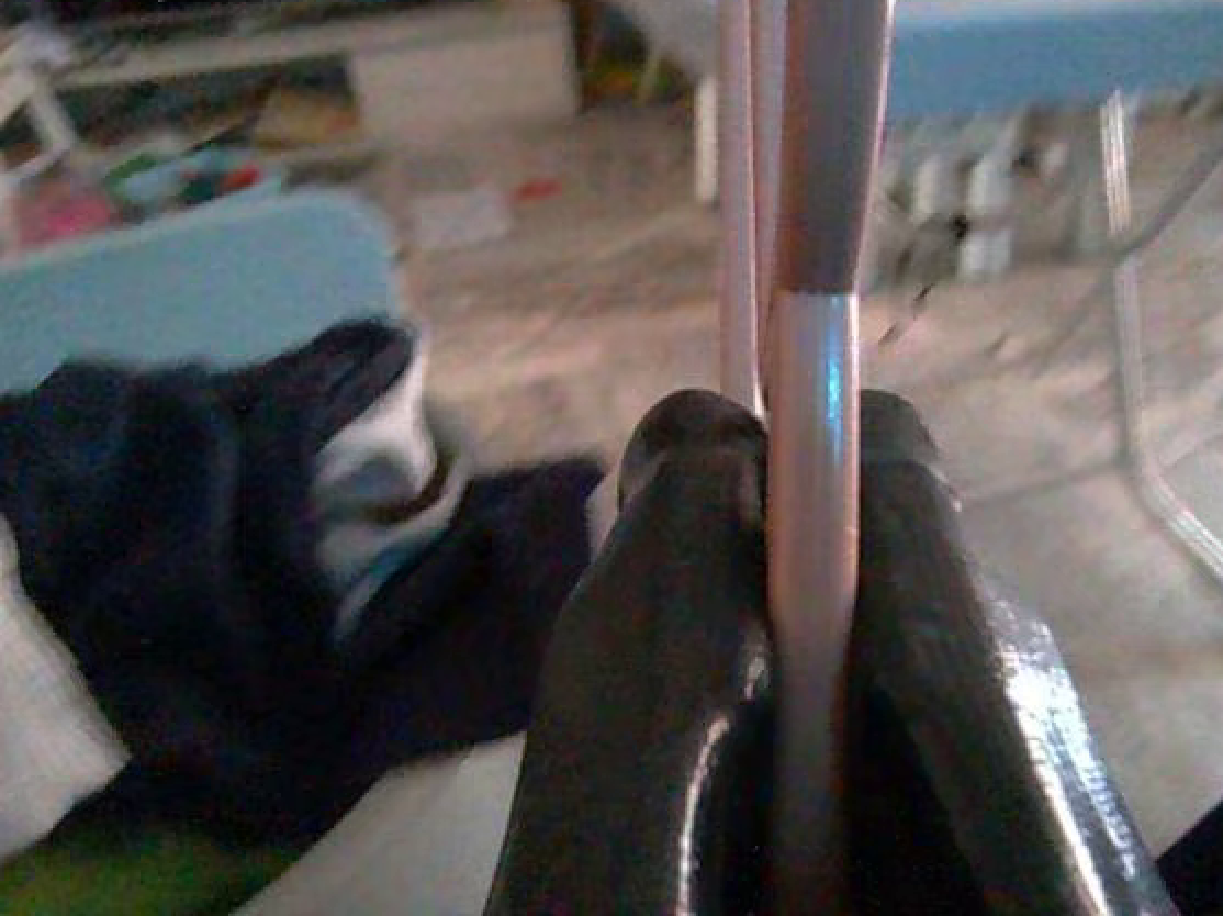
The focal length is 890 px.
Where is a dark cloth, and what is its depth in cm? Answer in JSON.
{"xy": [159, 486], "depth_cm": 24.1}
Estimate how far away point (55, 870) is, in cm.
24.2
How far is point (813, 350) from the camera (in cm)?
6.6
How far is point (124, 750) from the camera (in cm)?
22.9
